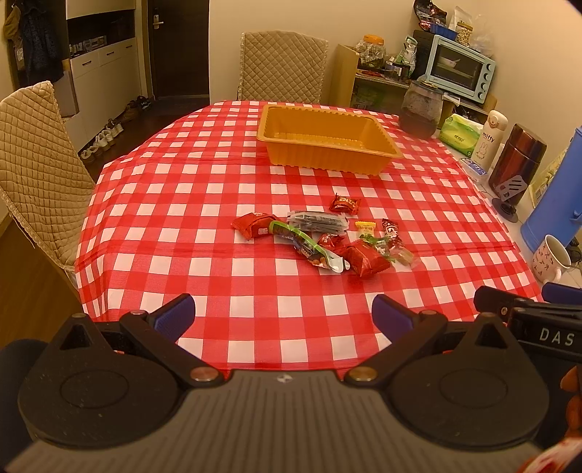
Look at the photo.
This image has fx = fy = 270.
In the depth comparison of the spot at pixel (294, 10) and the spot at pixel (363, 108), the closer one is the spot at pixel (294, 10).
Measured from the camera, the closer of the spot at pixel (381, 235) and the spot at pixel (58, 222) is the spot at pixel (381, 235).
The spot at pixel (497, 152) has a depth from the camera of 0.611 metres.
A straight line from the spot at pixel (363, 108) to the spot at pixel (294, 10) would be 0.727 metres long.
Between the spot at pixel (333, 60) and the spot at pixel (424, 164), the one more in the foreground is the spot at pixel (424, 164).
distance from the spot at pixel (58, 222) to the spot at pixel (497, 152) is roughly 1.474 metres
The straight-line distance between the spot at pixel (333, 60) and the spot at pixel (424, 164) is 1.114 metres.
